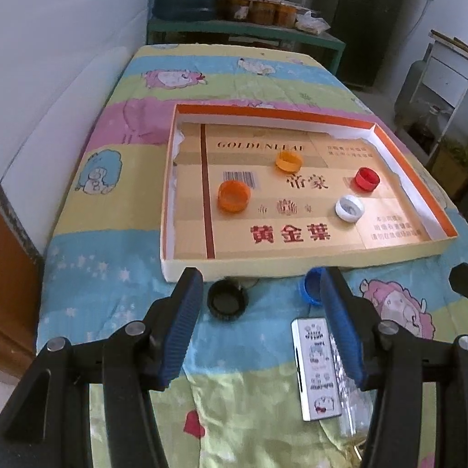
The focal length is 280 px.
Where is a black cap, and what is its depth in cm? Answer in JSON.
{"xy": [227, 301], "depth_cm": 19.5}
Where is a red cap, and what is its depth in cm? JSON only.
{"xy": [367, 181], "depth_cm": 33.6}
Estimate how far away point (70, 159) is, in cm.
27.1
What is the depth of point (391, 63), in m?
2.08
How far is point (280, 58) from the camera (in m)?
0.68
